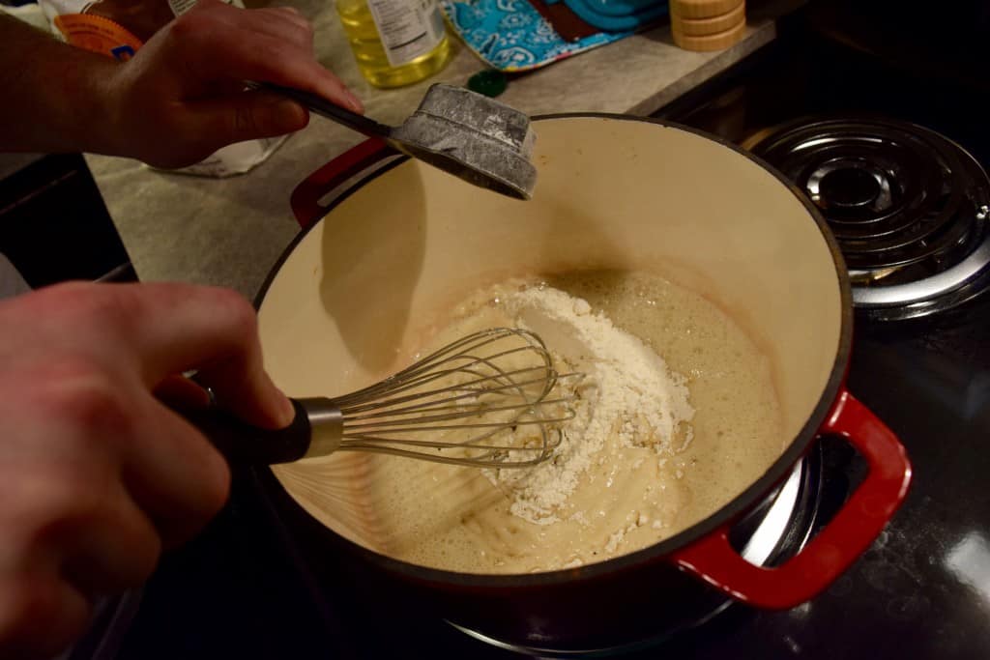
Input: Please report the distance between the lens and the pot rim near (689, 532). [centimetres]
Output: 38.3 centimetres
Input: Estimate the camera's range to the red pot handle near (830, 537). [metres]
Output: 0.383 metres
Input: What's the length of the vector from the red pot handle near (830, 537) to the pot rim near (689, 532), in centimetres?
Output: 5.5 centimetres
